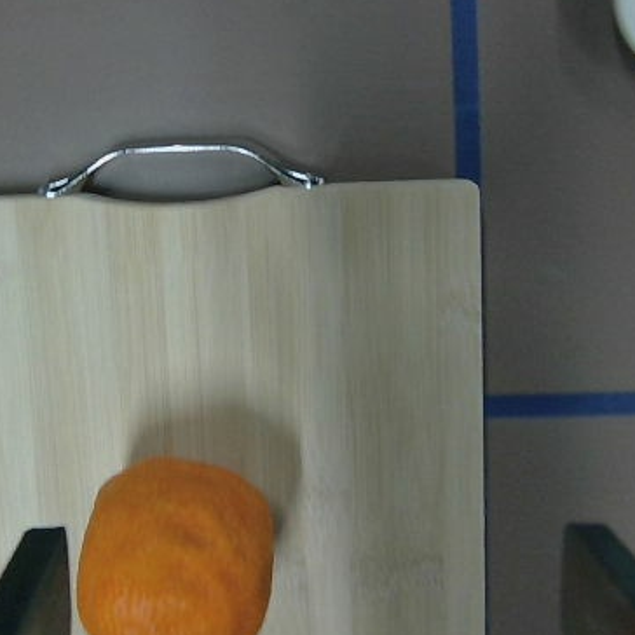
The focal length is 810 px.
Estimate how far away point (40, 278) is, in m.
0.32
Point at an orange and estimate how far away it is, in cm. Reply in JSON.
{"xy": [177, 546], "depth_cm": 27.9}
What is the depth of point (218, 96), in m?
0.32
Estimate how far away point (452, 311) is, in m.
0.30
